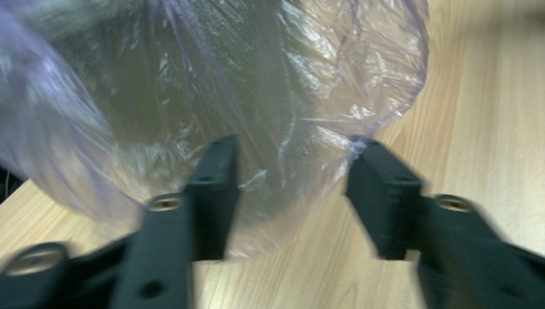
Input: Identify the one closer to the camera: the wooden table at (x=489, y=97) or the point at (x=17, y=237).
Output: The wooden table at (x=489, y=97).
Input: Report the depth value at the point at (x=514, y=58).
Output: Approx. 27.6cm.
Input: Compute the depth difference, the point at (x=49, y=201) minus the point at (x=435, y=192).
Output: Approx. 14.3cm.
